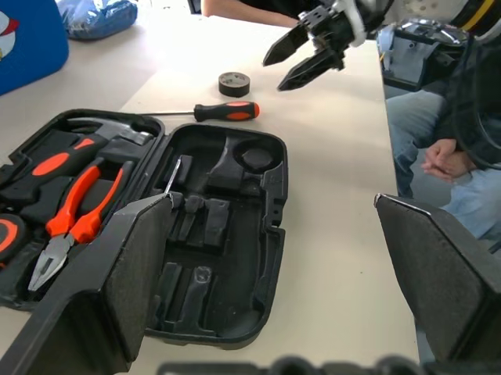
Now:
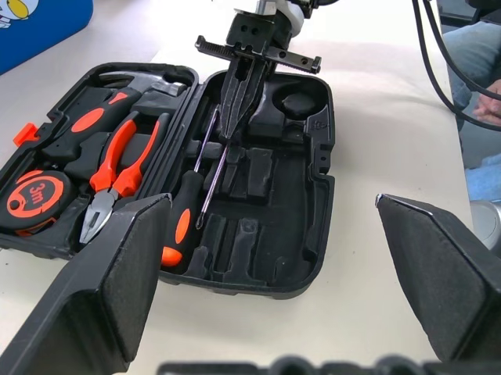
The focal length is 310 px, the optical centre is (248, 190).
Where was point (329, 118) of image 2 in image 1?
[284, 174]
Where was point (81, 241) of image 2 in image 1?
[30, 288]
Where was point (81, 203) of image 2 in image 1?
[34, 248]
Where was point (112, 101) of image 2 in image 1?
[78, 147]
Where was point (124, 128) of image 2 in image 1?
[88, 173]
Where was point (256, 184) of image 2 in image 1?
[212, 234]
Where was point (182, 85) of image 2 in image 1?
[148, 135]
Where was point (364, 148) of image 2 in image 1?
[315, 202]
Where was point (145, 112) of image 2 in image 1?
[110, 159]
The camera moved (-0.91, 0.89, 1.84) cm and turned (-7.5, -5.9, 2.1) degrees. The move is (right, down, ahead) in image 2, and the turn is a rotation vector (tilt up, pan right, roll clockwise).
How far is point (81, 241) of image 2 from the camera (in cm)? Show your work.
Match in image 1: (30, 288)
Lens distortion: small
Without the rotation = (30, 288) rotated by (7.5, 5.9, -2.1) degrees = (83, 247)
Shift in y = 247 - 241 = 6 px, too small to triangulate
Estimated depth ≈ 23.7 cm
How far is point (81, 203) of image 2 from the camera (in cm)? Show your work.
Match in image 1: (34, 248)
Lens distortion: small
Without the rotation = (34, 248) rotated by (7.5, 5.9, -2.1) degrees = (82, 211)
Shift in y = 211 - 203 = 8 px, too small to triangulate
Estimated depth ≈ 26.1 cm
